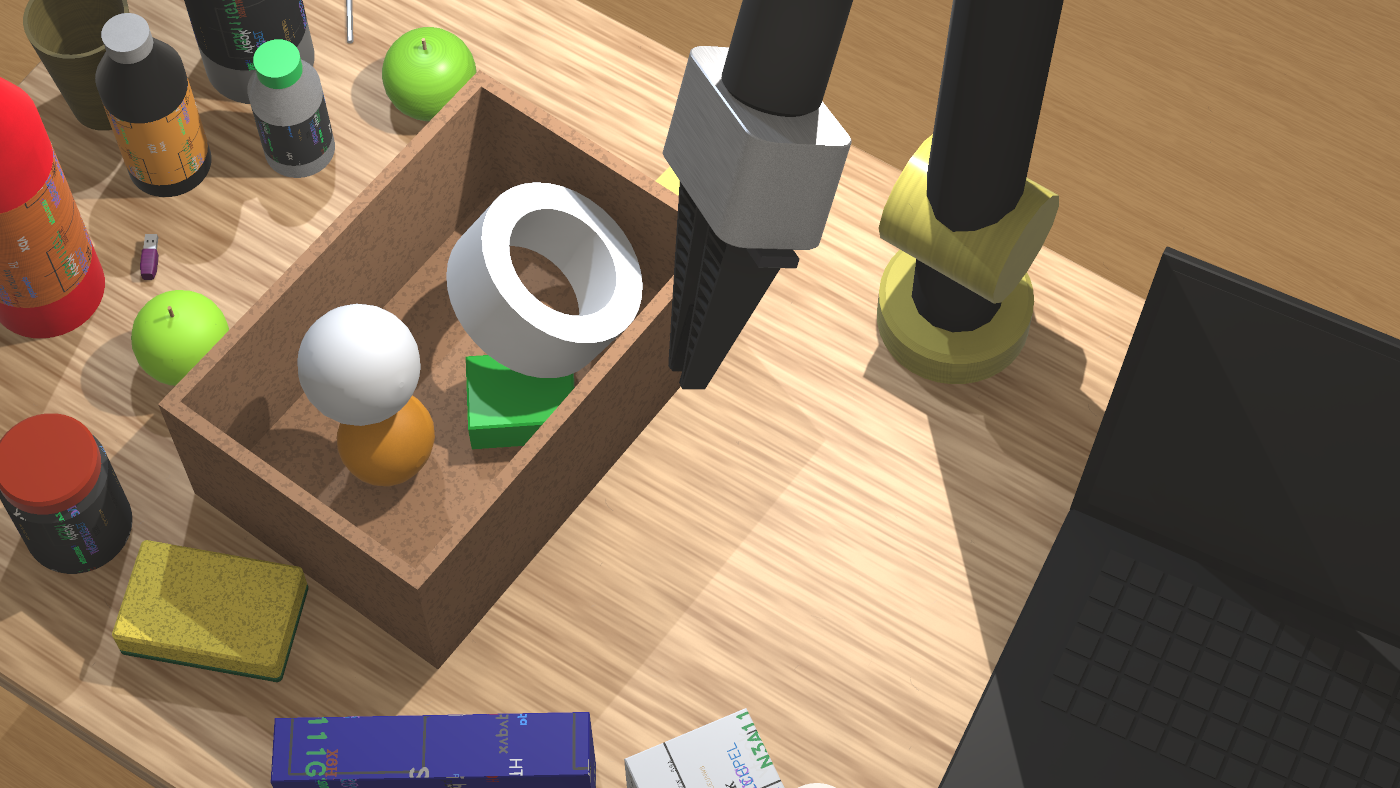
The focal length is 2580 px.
Input: what depth is the cup at (68, 39) at
[A] 1.00 m
[B] 1.74 m
[C] 0.58 m
Output: [B] 1.74 m
Input: Which one is closer to the lens, the bottle at (290, 111) or the box at (435, 751), in this image?
[A] the bottle
[B] the box
Output: [B] the box
Input: How far apart, point to point, are the block at (508, 402) and the bottle at (290, 111)?
[A] 0.36 m
[B] 0.24 m
Output: [B] 0.24 m
Input: Range to the block at (508, 402)?
[A] 1.62 m
[B] 1.12 m
[C] 2.35 m
Output: [A] 1.62 m
Input: Estimate, in the real 3D scene, the distance from the box at (435, 751) to the cup at (68, 39).
[A] 1.18 m
[B] 0.59 m
Output: [B] 0.59 m
Input: Can you tell how far the spot at pixel (454, 143) is from the camera?
[A] 1.64 m
[B] 0.96 m
Output: [A] 1.64 m
Input: Range to the spot at pixel (349, 354)?
[A] 1.53 m
[B] 2.96 m
Output: [A] 1.53 m
